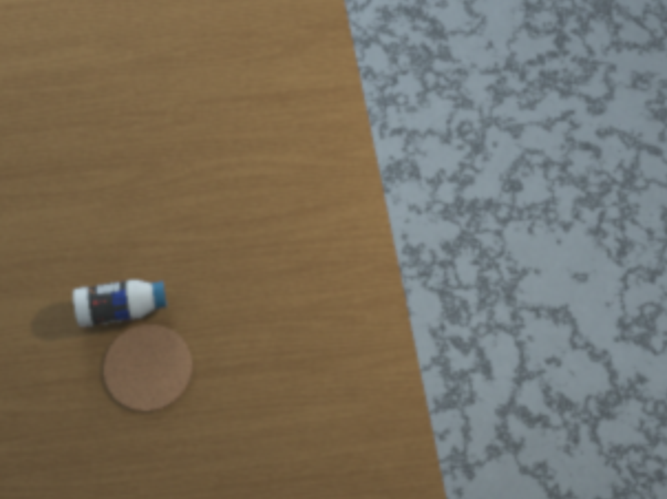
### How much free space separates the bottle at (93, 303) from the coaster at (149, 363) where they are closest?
0.4 inches

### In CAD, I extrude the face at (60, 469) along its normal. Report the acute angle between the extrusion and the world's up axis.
0°

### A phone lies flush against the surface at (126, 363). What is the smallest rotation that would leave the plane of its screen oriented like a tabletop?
0°

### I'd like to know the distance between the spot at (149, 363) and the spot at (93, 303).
3.6 inches

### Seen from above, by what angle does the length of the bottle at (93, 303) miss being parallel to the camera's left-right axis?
11°

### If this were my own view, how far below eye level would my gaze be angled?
66°

